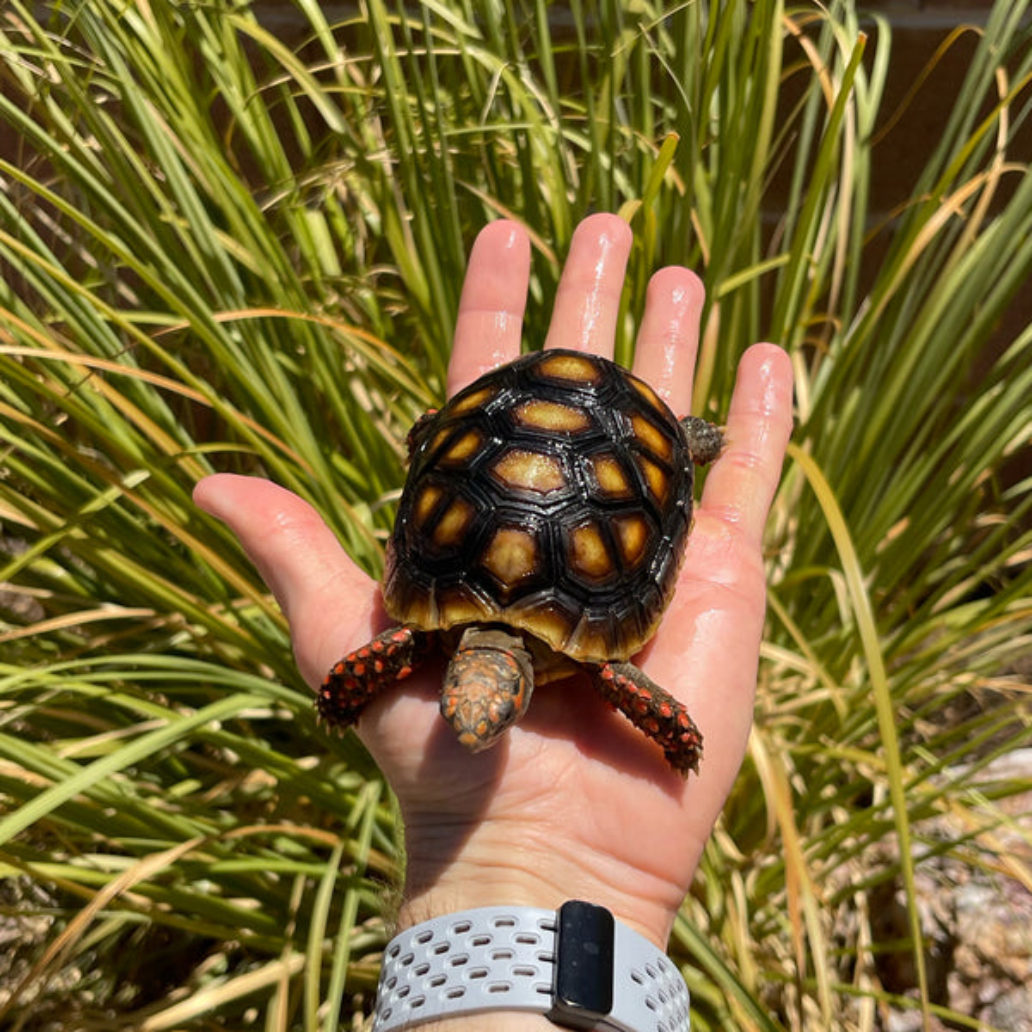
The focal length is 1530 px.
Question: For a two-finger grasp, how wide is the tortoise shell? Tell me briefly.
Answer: 7.7 centimetres or so.

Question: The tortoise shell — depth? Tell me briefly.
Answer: The tortoise shell sits about 37.3 centimetres away.

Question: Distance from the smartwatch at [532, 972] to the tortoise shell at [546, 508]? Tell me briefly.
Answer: The distance is about 10.9 centimetres.

